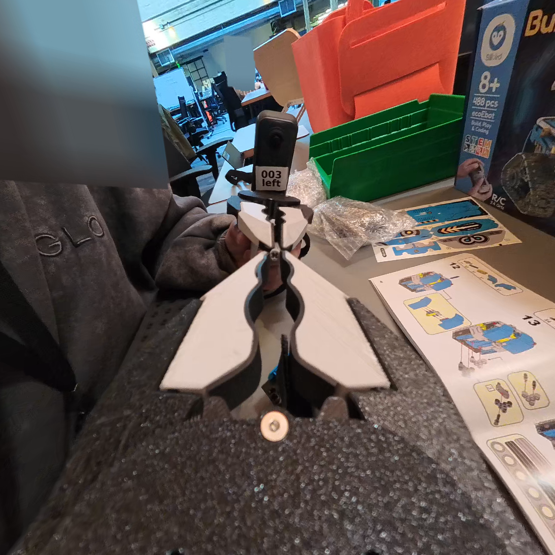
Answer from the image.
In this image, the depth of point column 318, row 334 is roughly 7.9 cm.
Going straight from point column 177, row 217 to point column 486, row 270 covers 44.6 cm.
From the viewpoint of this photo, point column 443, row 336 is 22.1 cm away.
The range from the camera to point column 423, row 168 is 42.3 cm.
